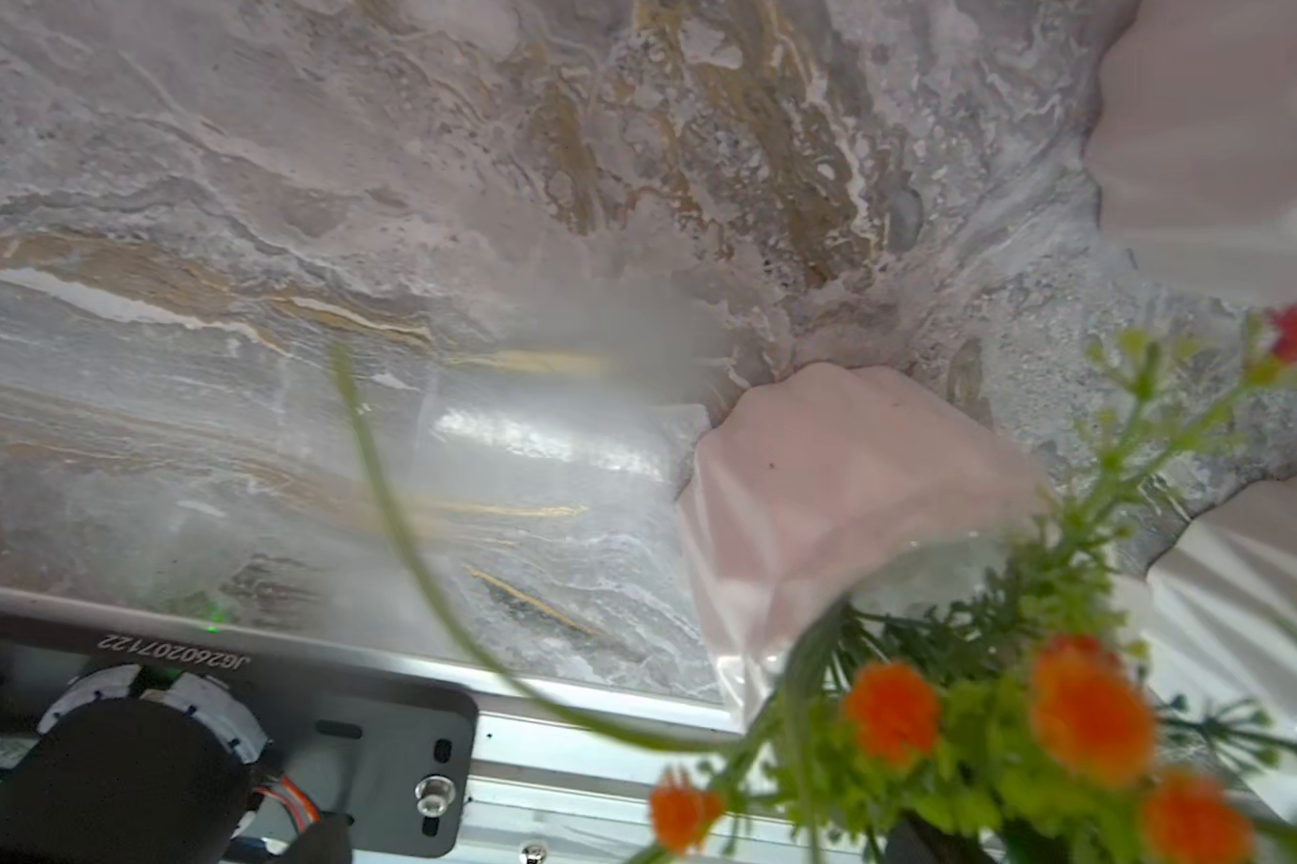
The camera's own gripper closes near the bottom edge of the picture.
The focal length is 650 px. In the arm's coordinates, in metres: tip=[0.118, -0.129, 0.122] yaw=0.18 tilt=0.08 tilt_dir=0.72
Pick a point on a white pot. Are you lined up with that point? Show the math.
White pot: pixel (1243, 71)
Spot straight below the gripper: (598, 489)
Gap right in the picture ≈ 0.125 m
Gap up in the picture ≈ 0.100 m
Picture right, in the arm's axes = (cos(yaw), sin(yaw)) = (cos(0.18), sin(0.18)) = (0.984, 0.179)
Picture up, in the arm's axes = (-sin(yaw), cos(yaw)) = (-0.179, 0.984)
Move = gap right * picture right + gap up * picture up = 0.125 * (0.984, 0.179) + 0.100 * (-0.179, 0.984) = (0.105, 0.121) m
Goal = tip + move = (0.118, -0.129) + (0.105, 0.121) = (0.223, -0.008) m
Distance to move = sqrt(0.105^2 + 0.121^2) = 0.160 m
Lined up (within 0.02 m)? 0.160 >= 0.02, so no
